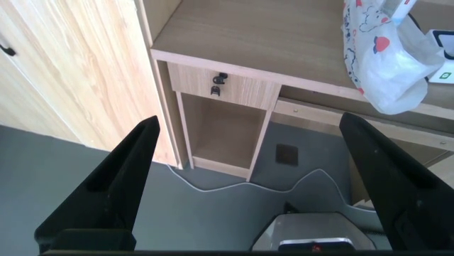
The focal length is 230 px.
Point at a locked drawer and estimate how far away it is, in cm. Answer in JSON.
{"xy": [213, 84], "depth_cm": 58.0}
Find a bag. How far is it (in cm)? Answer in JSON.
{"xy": [391, 57], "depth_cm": 39.1}
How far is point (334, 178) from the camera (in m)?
1.12
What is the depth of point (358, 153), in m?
0.12
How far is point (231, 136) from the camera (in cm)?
106.5
